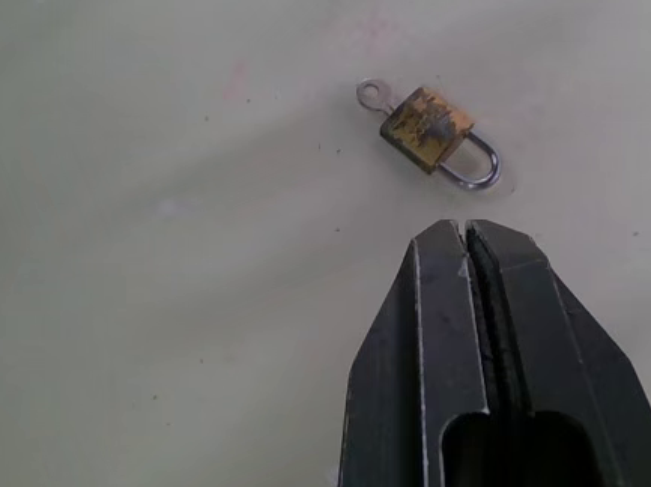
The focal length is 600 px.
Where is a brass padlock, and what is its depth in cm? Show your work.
Pixel: (426, 128)
Opposite edges: (369, 80), (494, 182)
Size in the image = √((494 − 369)² + (182 − 80)²) = 161 px
Real size ≈ 5.8 cm
Depth = focal length × real size ÷ size in the image = 600 × 5.8 ÷ 161 = 21.6 cm
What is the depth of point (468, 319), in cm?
7.0
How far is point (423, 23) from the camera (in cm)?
22.6
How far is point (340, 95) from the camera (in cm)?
20.9
